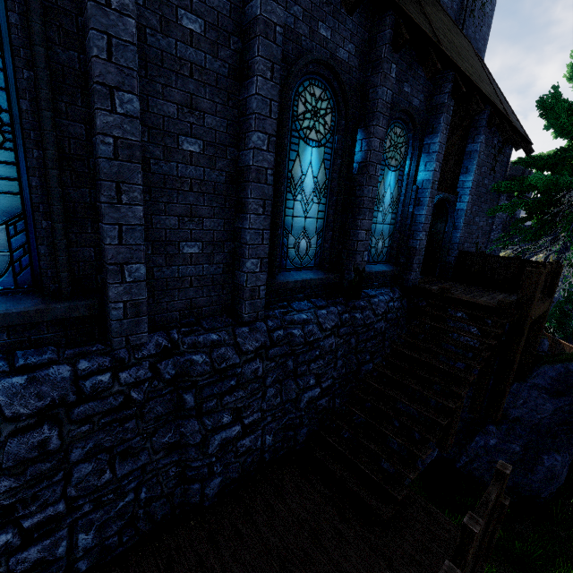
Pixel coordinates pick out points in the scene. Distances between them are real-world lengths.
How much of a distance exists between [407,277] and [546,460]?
812 cm

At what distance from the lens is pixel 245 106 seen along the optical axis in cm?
438

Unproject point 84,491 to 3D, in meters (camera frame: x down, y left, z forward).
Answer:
(2.64, 2.60, 3.68)

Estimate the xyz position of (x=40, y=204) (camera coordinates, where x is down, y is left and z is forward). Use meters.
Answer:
(-0.94, 2.82, 3.28)

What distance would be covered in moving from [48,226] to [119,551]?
4503 mm

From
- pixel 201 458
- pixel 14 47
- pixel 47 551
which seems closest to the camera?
pixel 14 47

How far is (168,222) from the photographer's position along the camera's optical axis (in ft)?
13.9

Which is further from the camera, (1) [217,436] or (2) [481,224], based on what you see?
(2) [481,224]

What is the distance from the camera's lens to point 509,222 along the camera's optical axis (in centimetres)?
3888

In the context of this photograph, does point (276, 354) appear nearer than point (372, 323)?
Yes

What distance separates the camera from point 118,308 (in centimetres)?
368

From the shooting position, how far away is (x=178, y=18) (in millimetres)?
3711

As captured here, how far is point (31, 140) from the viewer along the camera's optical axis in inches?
123

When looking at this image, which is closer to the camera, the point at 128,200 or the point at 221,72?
the point at 128,200

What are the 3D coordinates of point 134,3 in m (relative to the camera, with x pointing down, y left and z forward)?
(-3.05, 1.63, 3.08)

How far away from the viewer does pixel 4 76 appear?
2932 mm

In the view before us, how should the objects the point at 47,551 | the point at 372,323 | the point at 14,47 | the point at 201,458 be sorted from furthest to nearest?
1. the point at 372,323
2. the point at 201,458
3. the point at 47,551
4. the point at 14,47

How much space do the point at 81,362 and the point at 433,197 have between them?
30.0 feet

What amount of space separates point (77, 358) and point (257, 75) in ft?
15.0

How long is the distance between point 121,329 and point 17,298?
114cm

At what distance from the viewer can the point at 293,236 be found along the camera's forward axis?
595 centimetres

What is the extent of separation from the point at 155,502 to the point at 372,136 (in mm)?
7715

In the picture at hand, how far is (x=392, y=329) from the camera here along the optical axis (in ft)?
27.3
